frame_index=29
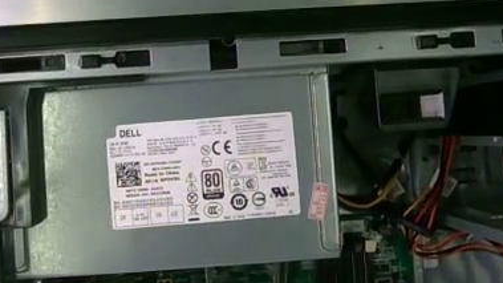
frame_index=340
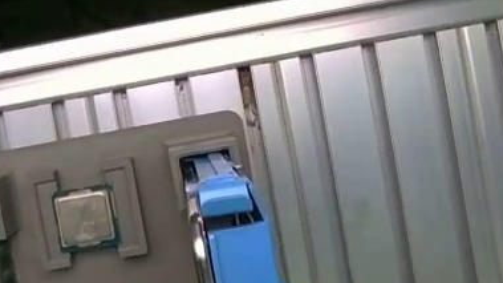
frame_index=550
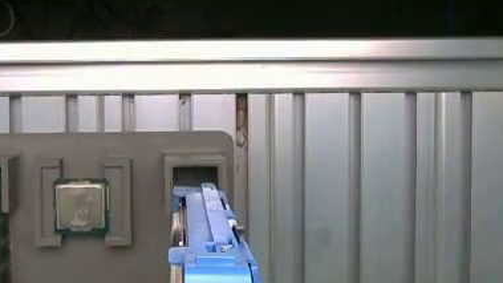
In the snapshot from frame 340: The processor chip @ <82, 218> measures 34mm across.
